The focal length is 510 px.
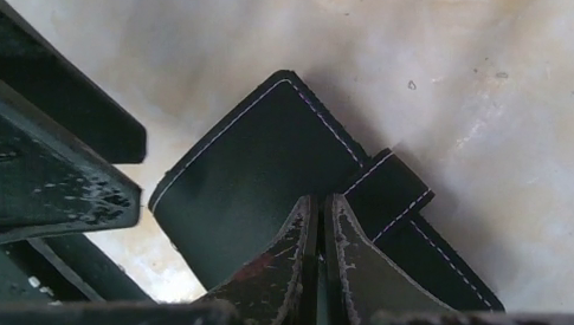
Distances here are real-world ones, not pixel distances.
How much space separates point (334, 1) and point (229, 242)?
8.9cm

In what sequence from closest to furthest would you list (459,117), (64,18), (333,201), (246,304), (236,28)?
(246,304)
(333,201)
(459,117)
(236,28)
(64,18)

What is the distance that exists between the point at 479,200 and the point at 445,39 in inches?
2.07

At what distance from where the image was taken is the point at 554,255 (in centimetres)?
15.0

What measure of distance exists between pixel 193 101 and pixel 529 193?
0.129 meters

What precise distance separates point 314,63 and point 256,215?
58 millimetres

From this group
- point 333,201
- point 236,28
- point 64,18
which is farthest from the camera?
point 64,18

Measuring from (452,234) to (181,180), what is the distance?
9.0 cm

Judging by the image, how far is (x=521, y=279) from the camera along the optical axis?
0.509 ft

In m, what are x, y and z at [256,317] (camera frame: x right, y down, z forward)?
(-0.004, 0.021, 0.070)

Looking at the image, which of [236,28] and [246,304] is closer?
[246,304]

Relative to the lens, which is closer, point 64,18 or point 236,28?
point 236,28

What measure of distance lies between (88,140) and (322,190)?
0.081 m

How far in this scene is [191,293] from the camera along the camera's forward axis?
216 mm

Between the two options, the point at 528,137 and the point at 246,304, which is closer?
the point at 246,304

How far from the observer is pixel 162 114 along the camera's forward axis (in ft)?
0.704

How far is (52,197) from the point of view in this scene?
0.468ft

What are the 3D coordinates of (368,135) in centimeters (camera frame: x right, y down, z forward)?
(2.8, -0.9, 17.4)

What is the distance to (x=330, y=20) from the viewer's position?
0.579 ft

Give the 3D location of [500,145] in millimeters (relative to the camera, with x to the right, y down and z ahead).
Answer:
(67, -5, 154)

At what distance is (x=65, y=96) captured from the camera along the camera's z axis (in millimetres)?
171

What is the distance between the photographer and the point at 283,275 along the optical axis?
0.291 feet

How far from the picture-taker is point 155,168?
21.9 centimetres
